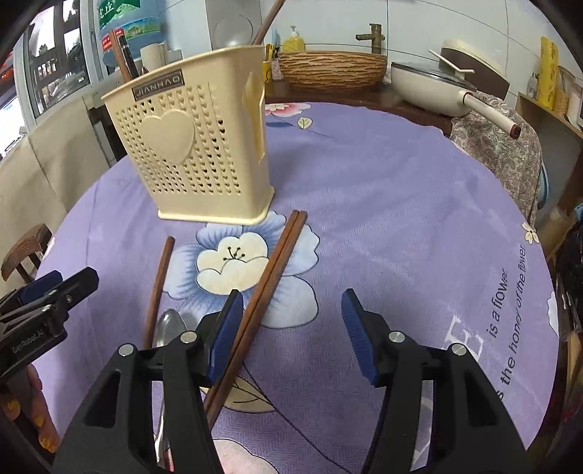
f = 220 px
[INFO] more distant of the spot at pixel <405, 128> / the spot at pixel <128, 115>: spot at pixel <405, 128>
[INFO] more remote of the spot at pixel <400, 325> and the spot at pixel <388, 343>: spot at pixel <400, 325>
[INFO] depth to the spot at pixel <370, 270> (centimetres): 16.3
